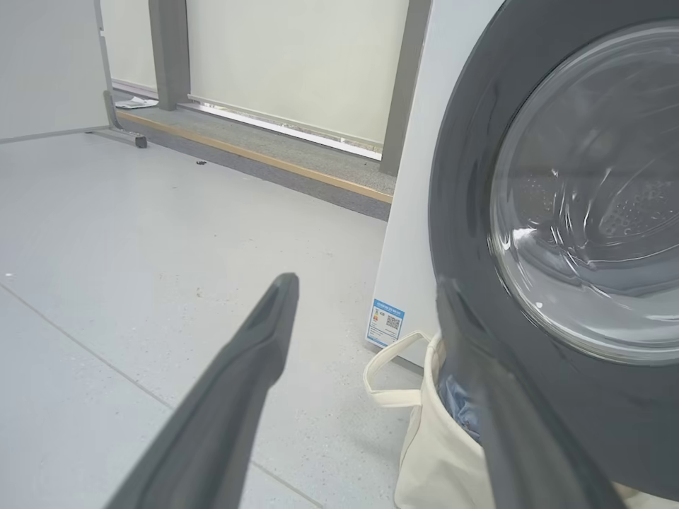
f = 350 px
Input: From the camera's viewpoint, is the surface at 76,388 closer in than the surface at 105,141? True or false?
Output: True
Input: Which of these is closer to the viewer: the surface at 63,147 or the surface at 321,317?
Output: The surface at 321,317, it seems.
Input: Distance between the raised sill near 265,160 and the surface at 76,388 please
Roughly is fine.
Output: Around 1.1 m, point to point.
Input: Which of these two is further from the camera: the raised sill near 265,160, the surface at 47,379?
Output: the raised sill near 265,160
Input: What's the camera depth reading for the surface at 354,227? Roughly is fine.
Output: Estimated at 1.3 m.
